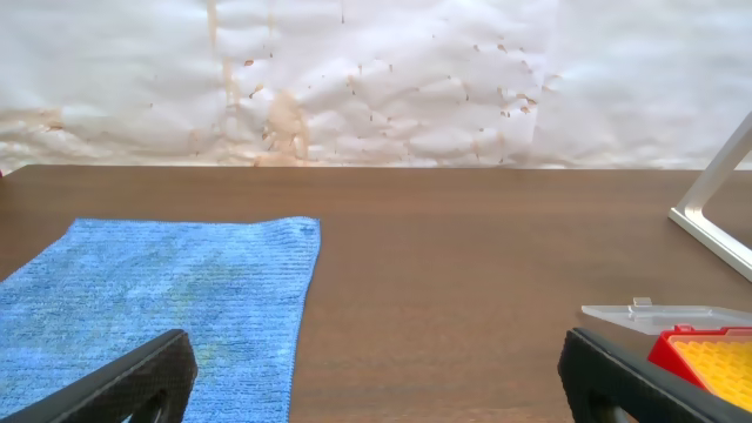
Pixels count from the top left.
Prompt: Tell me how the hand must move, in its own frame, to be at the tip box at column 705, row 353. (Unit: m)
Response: It's 0.214 meters to the right, 0.118 meters down and 0.124 meters forward in the gripper's frame.

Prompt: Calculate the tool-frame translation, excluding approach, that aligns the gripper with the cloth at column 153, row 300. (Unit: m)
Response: The sideways and vertical offset from the gripper's axis to the cloth at column 153, row 300 is 0.209 meters to the left and 0.152 meters down.

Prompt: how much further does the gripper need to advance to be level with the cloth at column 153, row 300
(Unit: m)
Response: Around 0.191 meters forward.

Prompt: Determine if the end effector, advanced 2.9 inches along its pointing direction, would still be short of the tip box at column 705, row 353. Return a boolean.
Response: True

